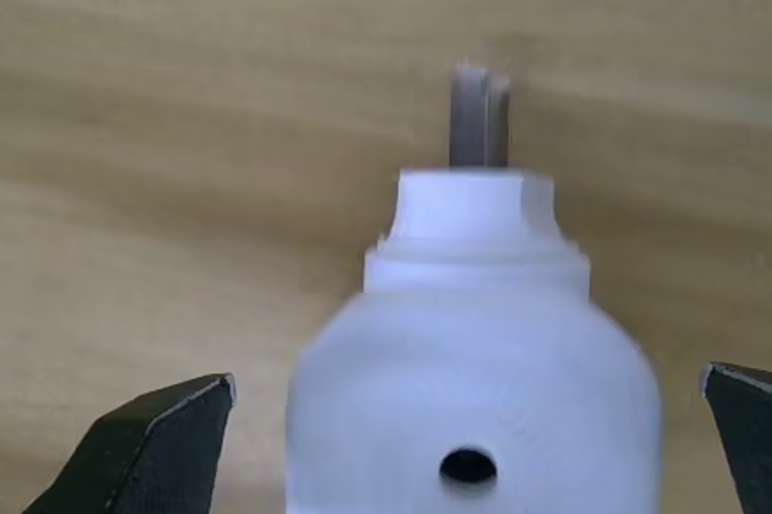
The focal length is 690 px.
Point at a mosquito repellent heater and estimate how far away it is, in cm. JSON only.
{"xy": [474, 481], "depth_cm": 9.3}
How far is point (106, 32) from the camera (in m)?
0.129
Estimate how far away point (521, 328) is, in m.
0.090
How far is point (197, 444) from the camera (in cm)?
8.6
